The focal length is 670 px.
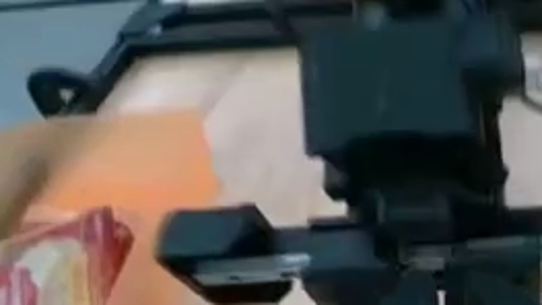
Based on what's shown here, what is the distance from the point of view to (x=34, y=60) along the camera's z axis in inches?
106.23

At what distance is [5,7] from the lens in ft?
10.371

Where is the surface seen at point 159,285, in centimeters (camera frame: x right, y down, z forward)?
(-7.2, 8.8, 45.7)

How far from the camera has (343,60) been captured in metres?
0.180

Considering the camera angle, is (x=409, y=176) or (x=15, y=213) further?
(x=15, y=213)

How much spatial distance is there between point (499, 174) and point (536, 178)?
10.75 inches

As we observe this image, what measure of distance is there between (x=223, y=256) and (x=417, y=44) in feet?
0.302

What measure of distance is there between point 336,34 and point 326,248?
0.229 ft

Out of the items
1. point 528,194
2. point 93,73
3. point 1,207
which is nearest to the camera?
point 528,194

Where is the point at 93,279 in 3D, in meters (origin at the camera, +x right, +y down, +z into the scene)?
(-0.115, 0.085, 0.466)

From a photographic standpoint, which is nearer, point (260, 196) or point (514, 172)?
point (514, 172)

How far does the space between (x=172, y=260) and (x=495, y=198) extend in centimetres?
10.7

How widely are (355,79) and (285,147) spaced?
39.0cm

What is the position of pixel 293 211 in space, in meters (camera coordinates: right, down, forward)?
(0.018, 0.044, 0.506)

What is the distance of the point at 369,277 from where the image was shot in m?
0.202

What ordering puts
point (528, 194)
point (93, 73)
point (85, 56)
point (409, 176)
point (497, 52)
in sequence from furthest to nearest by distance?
point (85, 56), point (93, 73), point (528, 194), point (409, 176), point (497, 52)

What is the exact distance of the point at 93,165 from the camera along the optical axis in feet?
1.932

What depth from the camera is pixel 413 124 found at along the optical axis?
171mm

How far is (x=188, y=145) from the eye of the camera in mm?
529

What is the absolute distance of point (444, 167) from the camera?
0.198 metres

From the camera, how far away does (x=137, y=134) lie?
558mm

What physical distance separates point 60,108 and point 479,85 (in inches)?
23.54

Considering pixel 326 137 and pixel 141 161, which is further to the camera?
pixel 141 161
